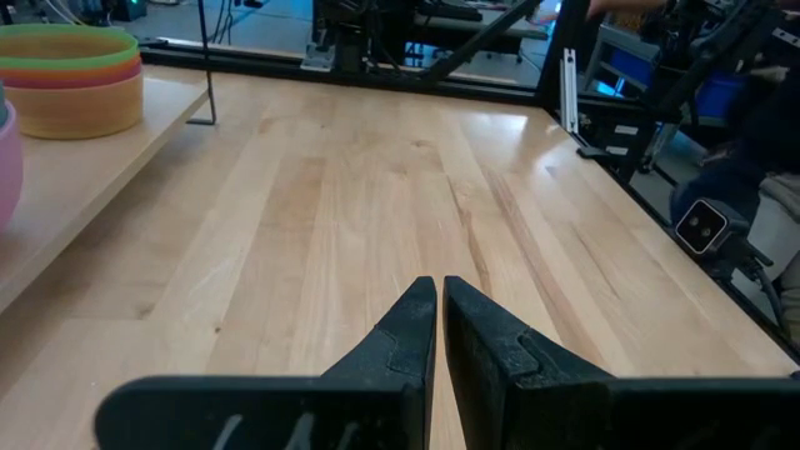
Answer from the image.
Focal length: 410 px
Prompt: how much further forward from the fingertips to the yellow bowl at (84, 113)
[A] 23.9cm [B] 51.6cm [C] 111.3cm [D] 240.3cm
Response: [A] 23.9cm

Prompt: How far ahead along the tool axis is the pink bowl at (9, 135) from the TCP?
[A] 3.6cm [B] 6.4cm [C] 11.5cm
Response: [C] 11.5cm

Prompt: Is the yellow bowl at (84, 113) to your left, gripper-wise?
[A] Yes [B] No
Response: [A] Yes

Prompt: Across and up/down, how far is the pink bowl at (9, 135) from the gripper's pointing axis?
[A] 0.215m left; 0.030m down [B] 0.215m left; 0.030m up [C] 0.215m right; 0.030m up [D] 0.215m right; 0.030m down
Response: [B] 0.215m left; 0.030m up

